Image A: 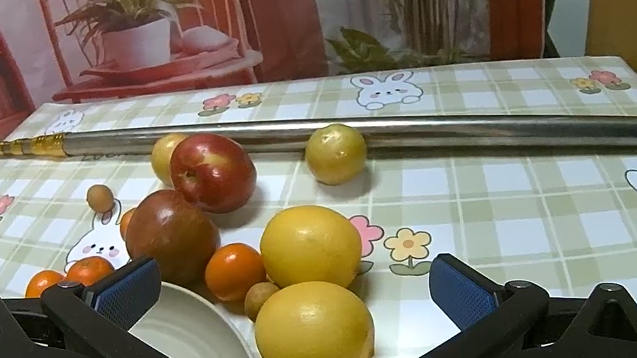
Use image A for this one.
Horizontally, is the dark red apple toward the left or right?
left

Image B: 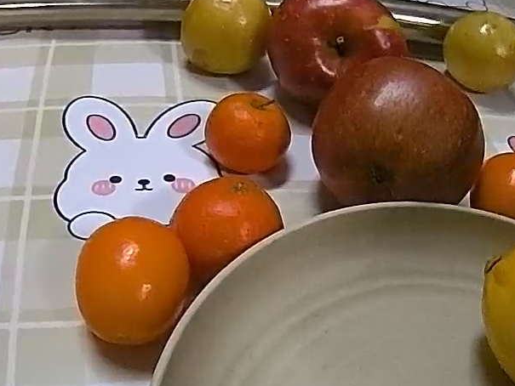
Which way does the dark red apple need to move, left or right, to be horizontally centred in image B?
left

